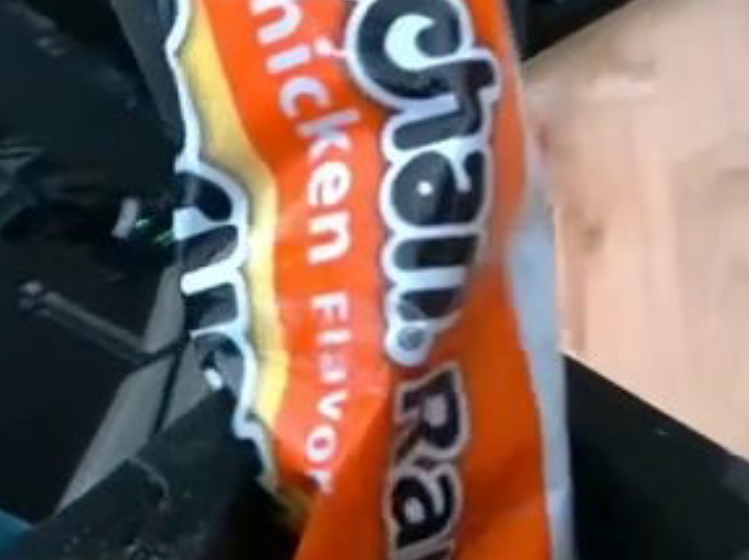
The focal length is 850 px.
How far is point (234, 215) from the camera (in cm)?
7.6
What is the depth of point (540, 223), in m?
0.07
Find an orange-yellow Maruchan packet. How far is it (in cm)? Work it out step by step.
Position in the image: (365, 236)
Opposite edges: (187, 261), (540, 194)
Apparent span = √((540 − 187)² + (261 − 194)²) = 359 px
Real span ≈ 3.2 cm
Distance = focal length × real span / apparent span = 850 × 3.2 / 359 = 7.6 cm
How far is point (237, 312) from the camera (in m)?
0.07
